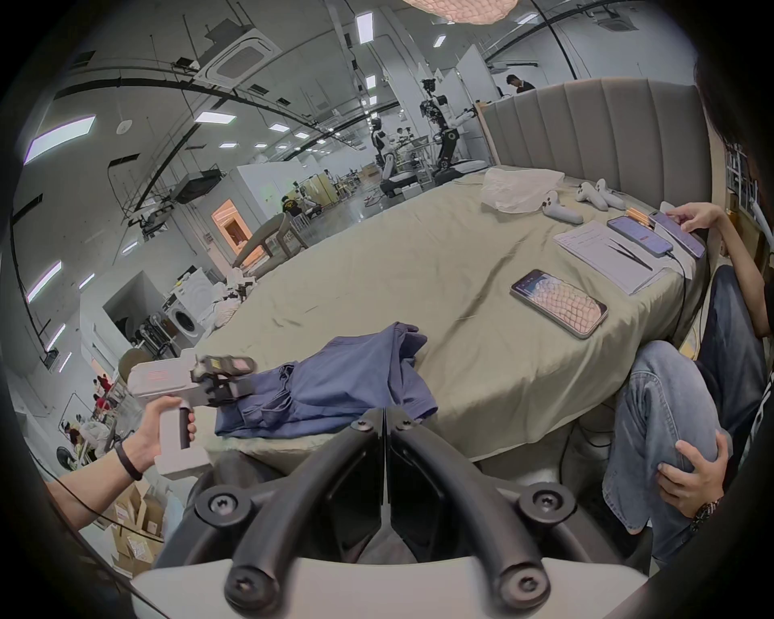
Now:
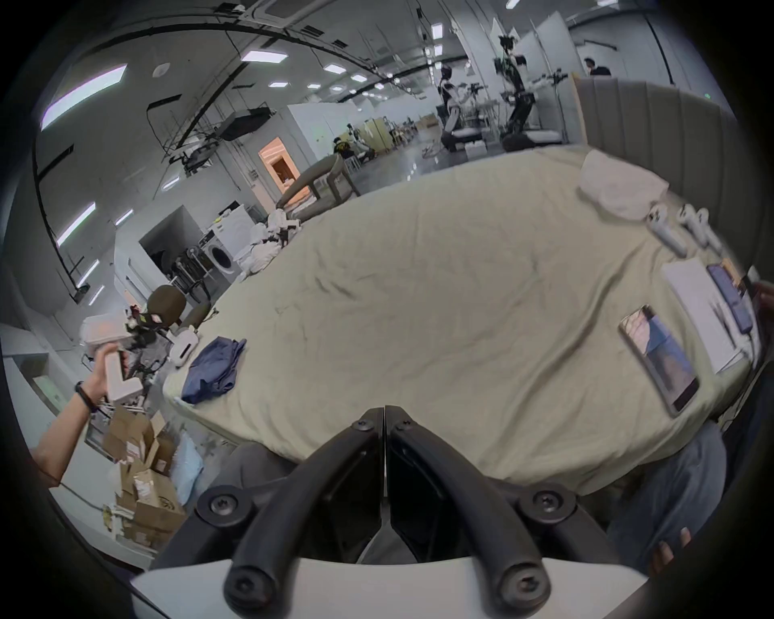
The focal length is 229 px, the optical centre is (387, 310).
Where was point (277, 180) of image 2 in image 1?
[231, 242]
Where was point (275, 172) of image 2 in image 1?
[228, 235]
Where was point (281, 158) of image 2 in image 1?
[233, 220]
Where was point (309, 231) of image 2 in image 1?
[264, 284]
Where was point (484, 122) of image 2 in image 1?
[420, 164]
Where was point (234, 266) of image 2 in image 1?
[198, 328]
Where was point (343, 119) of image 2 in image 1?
[289, 177]
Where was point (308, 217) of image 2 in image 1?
[263, 273]
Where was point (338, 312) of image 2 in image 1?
[290, 339]
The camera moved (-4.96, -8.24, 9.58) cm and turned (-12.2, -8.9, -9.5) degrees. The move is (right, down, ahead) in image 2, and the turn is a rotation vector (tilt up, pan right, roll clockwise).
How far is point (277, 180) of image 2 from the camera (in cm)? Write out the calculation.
Same point in image 1: (231, 242)
Lens distortion: too large to triangulate
Estimated depth: about 631.1 cm
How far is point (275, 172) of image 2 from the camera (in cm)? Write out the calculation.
Same point in image 1: (228, 235)
Lens distortion: too large to triangulate
Estimated depth: about 613.4 cm
